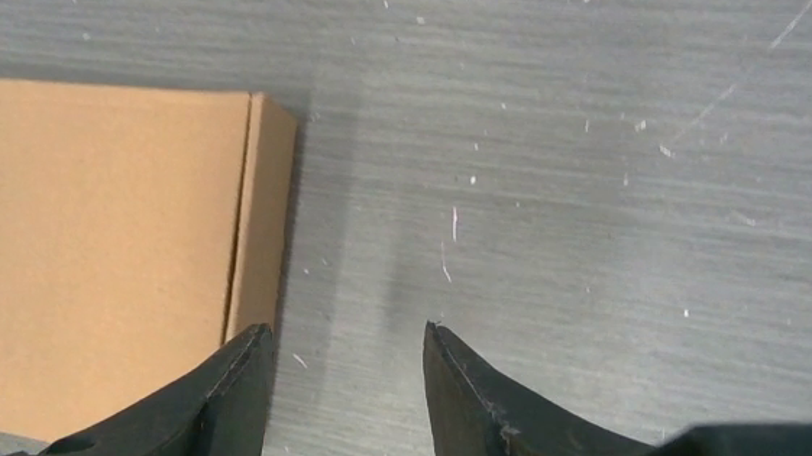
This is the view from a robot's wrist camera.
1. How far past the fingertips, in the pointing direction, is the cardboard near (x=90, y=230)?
Around 4.3in
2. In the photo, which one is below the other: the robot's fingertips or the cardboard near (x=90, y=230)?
The robot's fingertips
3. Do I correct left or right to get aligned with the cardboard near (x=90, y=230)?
Left
